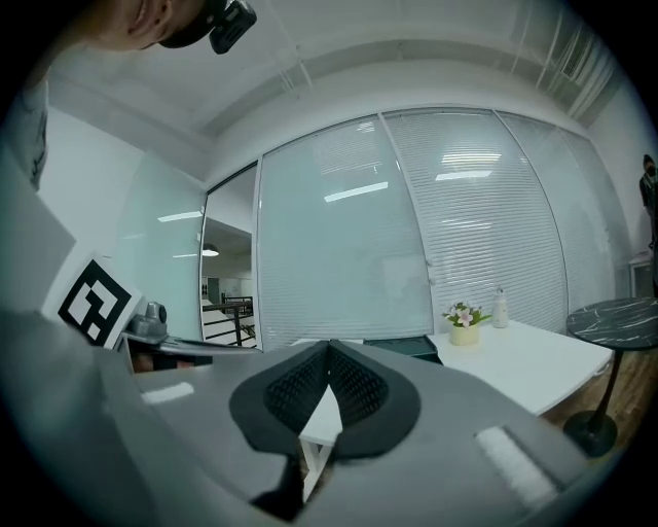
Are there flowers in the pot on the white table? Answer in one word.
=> Yes
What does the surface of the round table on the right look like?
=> It is dark with pale, marble-like veins.
Give me the depth of the box near column 403, row 349.
=> 466mm
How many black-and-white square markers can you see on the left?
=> Just one
